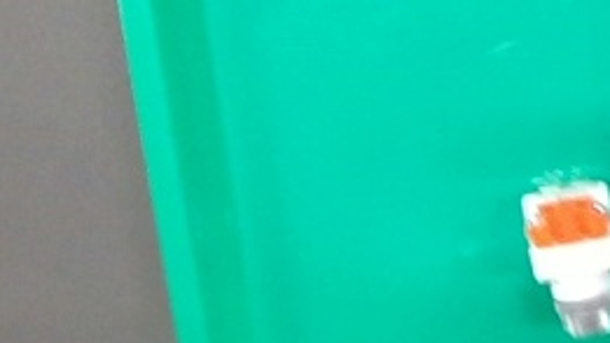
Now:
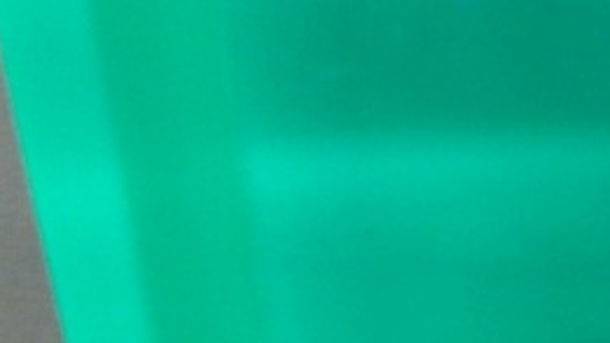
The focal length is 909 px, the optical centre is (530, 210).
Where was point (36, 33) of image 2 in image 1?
[140, 67]
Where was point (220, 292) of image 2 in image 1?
[208, 171]
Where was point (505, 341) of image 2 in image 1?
[328, 197]
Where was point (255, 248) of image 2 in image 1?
[224, 156]
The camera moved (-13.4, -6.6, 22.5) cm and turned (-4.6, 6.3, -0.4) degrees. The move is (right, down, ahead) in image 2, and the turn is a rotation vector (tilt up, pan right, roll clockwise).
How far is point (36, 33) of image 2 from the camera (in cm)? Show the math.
Match in image 1: (140, 67)
Lens distortion: small
With the camera's turn undone = (140, 67) rotated by (4.6, -6.3, 0.4) degrees = (9, -23)
Disparity in y = -23 - 33 = -56 px
Pixels from centre = -23 - 210 = -233 px
Depth = (focal length * move down - pixels from centre * move ahead) / disparity = (909 * (-6.6) - (-233) * 22.5) / (-56) = (-5999.4 - (-5242.5)) / (-56) = -756.9 / (-56) = 13.5 cm
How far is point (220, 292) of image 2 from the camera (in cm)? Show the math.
Match in image 1: (208, 171)
Lens distortion: small
With the camera's turn undone = (208, 171) rotated by (4.6, -6.3, 0.4) degrees = (88, 91)
Disparity in y = 91 - 292 = -201 px
Pixels from centre = 91 - 210 = -119 px
Depth = (focal length * move down - pixels from centre * move ahead) / disparity = (909 * (-6.6) - (-119) * 22.5) / (-201) = (-5999.4 - (-2677.5)) / (-201) = -3321.9 / (-201) = 16.5 cm
